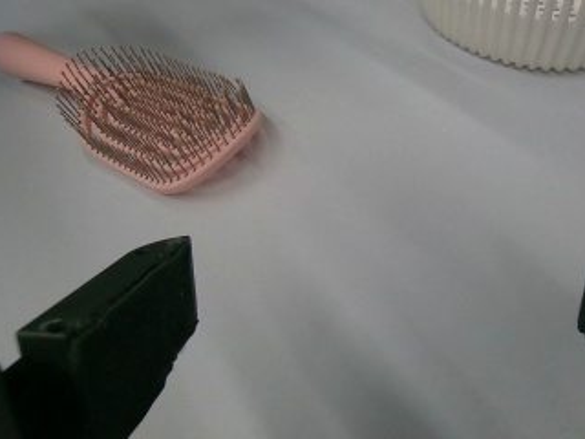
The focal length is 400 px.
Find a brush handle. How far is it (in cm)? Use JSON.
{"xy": [28, 59], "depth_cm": 25.8}
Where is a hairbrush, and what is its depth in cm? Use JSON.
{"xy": [163, 117], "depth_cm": 22.4}
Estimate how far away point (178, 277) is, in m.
0.083
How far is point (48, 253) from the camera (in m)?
0.192
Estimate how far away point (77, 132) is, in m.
0.230
